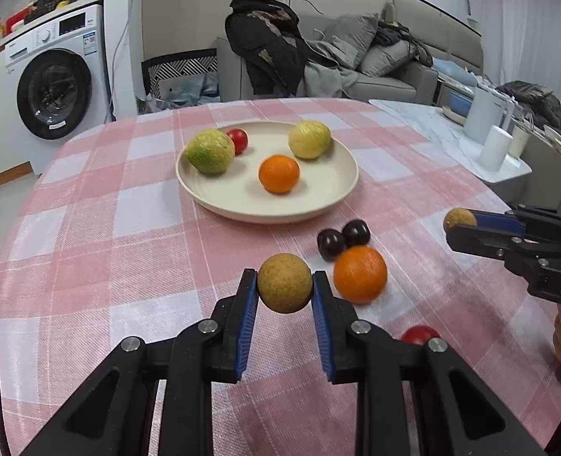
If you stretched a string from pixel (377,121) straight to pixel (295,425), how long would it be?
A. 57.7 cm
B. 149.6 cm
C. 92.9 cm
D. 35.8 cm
A

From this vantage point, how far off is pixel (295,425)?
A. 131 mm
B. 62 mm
A

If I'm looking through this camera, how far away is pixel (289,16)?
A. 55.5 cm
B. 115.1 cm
B

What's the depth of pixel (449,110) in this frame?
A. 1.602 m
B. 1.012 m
B

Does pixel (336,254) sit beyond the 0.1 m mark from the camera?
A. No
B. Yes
B

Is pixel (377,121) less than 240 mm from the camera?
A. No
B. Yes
A

